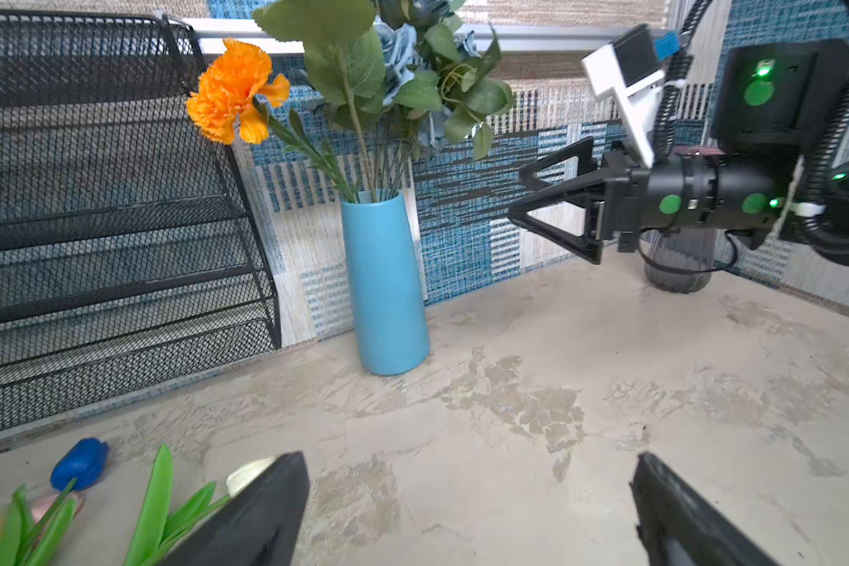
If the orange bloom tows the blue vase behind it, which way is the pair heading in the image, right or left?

left

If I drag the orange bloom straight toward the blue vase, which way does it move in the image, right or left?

right

